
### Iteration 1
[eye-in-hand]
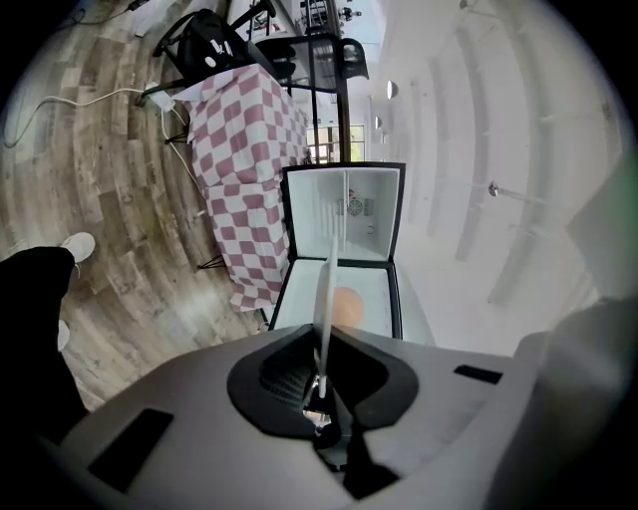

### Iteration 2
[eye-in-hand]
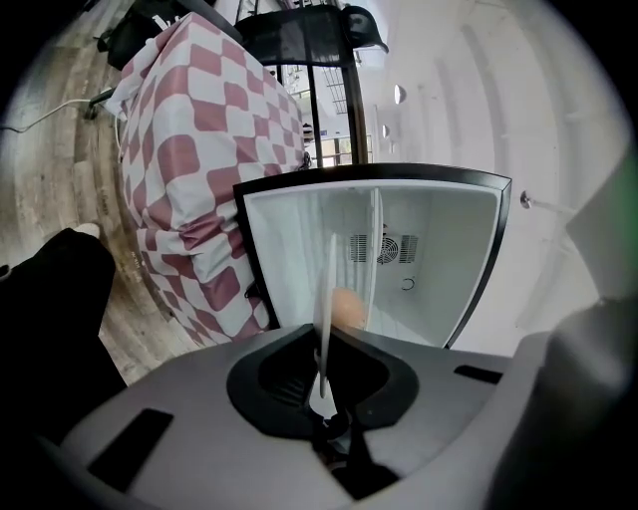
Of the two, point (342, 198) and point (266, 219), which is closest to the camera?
Point (266, 219).
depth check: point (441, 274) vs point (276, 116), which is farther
Point (276, 116).
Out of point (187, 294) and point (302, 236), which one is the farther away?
Point (302, 236).
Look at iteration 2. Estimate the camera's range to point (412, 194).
Roughly 33.8 centimeters.
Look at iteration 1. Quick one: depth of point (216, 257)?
Roughly 107.8 centimeters.
